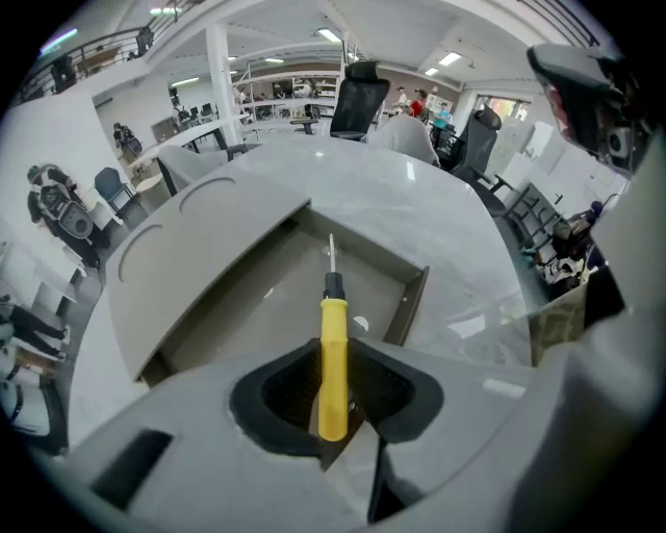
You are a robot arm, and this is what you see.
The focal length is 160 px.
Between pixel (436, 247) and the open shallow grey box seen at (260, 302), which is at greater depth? pixel (436, 247)
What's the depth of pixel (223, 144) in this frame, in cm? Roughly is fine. 85
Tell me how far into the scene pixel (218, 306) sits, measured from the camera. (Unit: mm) 136
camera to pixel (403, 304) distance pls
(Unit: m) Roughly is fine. 0.15
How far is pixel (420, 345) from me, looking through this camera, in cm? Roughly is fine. 14
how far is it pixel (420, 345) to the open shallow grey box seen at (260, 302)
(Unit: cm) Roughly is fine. 17
